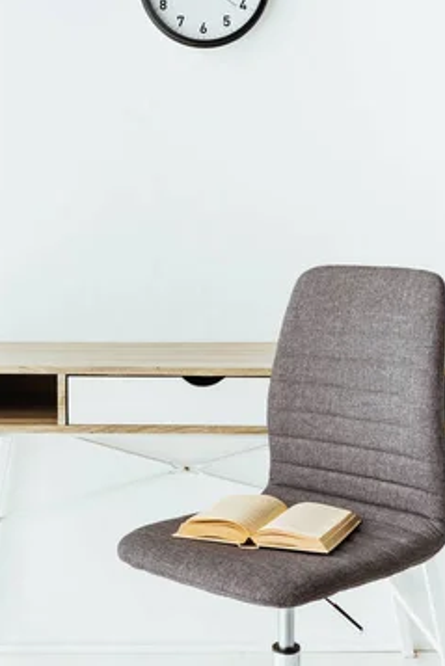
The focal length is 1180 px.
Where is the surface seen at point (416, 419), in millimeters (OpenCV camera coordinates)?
(341, 153, 2090)

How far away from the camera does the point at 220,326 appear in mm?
2837

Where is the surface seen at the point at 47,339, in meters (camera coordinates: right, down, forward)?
(-0.42, 0.02, 2.83)

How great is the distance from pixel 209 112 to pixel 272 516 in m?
1.10

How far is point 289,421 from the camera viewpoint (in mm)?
2293

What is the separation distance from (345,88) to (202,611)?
1310mm

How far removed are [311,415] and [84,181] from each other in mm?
896

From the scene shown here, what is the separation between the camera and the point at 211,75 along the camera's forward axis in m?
2.79

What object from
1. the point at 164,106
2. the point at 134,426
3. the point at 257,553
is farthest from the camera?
the point at 164,106

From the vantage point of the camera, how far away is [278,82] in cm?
279

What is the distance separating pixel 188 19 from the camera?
2759 mm

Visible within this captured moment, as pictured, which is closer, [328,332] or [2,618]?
[328,332]

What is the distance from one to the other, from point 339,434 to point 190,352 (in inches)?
19.8

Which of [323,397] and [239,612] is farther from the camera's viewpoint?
[239,612]

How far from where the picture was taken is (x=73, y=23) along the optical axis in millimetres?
2764

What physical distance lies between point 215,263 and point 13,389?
0.57m

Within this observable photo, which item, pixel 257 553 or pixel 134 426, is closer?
pixel 257 553

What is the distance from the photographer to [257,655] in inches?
113

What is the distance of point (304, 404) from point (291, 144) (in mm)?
792

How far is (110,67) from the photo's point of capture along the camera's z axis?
109 inches

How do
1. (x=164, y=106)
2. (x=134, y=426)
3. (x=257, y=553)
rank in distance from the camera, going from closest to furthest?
1. (x=257, y=553)
2. (x=134, y=426)
3. (x=164, y=106)

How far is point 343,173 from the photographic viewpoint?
9.23 feet

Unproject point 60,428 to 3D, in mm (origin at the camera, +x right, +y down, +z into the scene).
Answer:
(-323, 191, 2346)
